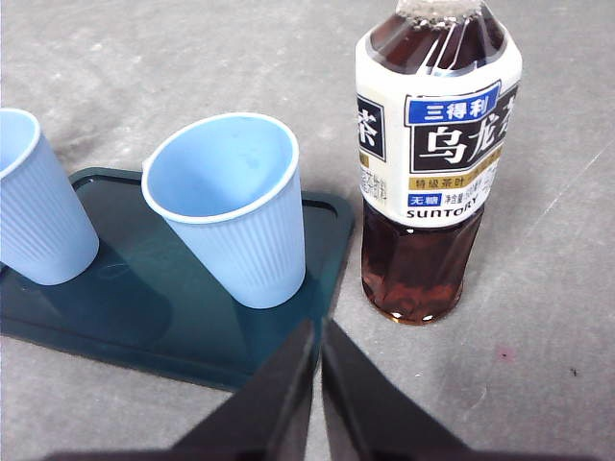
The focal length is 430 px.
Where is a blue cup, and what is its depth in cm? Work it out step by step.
Location: (221, 180)
Opposite edges: (183, 128), (304, 261)
Apparent size = √((304 - 183)² + (261 - 128)²) = 180 px
Real size ≈ 11.0 cm
Distance from the camera = focal length · real size / apparent size = 430 · 11.0 / 180 = 26.3 cm
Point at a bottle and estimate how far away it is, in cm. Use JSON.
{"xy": [438, 67], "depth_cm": 14.8}
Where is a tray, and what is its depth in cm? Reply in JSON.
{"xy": [146, 309], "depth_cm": 30.6}
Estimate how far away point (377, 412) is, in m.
0.075
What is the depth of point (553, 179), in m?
0.343
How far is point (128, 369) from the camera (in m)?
0.283
